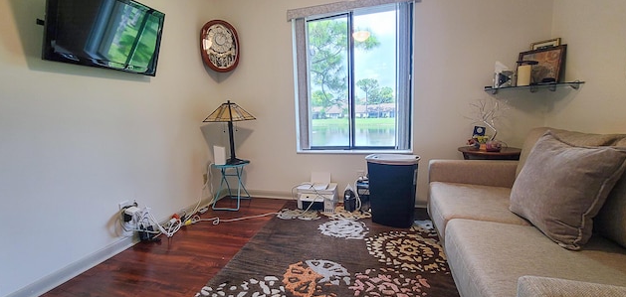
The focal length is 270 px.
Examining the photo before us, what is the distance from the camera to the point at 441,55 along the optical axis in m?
2.56

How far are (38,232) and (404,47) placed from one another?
10.5ft

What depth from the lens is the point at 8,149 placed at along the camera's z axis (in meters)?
1.45

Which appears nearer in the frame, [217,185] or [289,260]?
[289,260]

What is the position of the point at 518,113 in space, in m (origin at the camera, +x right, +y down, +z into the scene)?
(1.89, -0.32, 2.45)

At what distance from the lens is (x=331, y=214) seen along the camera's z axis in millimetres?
2677

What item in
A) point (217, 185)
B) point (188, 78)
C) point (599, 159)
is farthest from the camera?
point (217, 185)

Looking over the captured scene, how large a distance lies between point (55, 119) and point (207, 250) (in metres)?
1.31

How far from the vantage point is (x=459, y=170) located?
207 centimetres

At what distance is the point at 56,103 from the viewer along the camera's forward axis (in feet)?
5.45

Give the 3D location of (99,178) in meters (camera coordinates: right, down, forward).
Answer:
(-1.55, 0.22, 1.91)

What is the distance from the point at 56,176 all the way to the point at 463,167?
111 inches

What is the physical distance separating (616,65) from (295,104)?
2.49 meters

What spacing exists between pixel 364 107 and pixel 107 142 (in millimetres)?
2388

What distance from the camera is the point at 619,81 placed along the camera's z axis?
1.57 meters

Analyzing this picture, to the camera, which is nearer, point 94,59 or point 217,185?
point 94,59

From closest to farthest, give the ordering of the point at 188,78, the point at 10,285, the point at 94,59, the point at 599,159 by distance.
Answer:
the point at 599,159 < the point at 10,285 < the point at 94,59 < the point at 188,78

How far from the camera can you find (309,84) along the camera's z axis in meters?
3.06

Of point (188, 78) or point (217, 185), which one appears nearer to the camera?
point (188, 78)

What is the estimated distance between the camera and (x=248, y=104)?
3158mm

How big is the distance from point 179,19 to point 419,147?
273 centimetres

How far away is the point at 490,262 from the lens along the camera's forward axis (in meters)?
1.01

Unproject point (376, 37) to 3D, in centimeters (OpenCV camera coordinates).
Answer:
(68, -120, 285)
